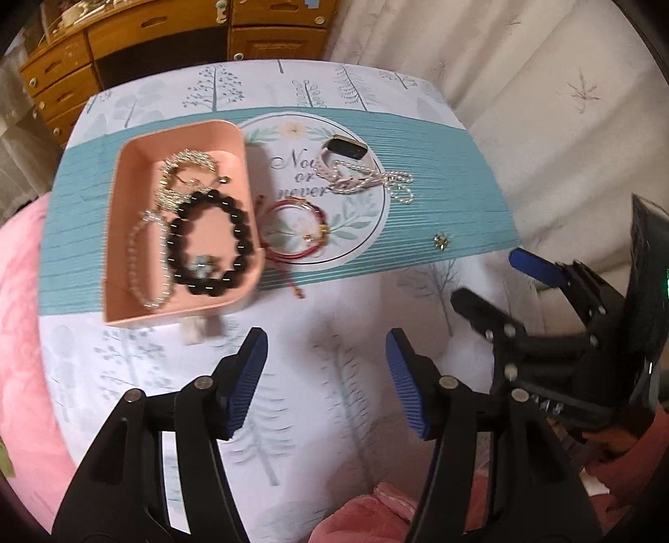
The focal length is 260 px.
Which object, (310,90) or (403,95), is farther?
(403,95)

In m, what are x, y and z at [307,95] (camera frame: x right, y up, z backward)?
(-0.029, 0.235, -0.307)

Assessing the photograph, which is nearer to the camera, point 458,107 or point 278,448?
point 278,448

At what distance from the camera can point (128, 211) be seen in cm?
18.8

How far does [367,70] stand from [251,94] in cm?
23.0

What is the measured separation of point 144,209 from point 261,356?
20.7 centimetres

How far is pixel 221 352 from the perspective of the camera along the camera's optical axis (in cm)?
19.4

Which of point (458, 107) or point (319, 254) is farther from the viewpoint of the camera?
point (458, 107)

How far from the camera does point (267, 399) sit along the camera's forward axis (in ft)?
0.630

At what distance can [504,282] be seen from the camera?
0.299 metres

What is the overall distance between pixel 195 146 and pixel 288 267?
165mm

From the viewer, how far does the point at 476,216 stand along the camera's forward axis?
1.047 ft

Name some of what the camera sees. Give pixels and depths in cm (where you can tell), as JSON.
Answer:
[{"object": "black bead bracelet", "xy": [209, 242]}, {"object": "blue mat", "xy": [460, 188], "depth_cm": 32.7}, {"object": "clear bead bracelet", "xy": [142, 259]}, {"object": "pink tray", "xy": [126, 234], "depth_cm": 18.2}, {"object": "gold chain", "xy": [184, 176]}, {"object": "red cord bracelet", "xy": [293, 230]}]

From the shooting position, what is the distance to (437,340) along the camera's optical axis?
0.811ft

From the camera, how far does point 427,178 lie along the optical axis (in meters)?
0.313

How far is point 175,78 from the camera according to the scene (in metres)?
0.268

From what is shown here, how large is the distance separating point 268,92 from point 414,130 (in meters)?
0.222

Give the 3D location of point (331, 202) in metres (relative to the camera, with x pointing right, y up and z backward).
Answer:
(0.004, 0.062, -0.262)
